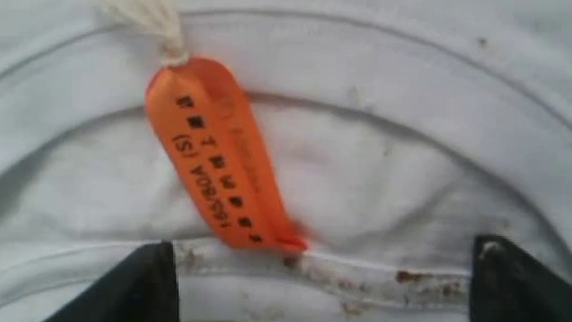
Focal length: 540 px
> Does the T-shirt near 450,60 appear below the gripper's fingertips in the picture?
no
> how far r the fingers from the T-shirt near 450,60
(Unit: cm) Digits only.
5.4
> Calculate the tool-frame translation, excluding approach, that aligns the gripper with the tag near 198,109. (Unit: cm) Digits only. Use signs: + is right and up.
(-2.6, 3.8)
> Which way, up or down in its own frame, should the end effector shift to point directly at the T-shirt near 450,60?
up
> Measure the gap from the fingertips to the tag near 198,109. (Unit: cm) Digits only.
4.6
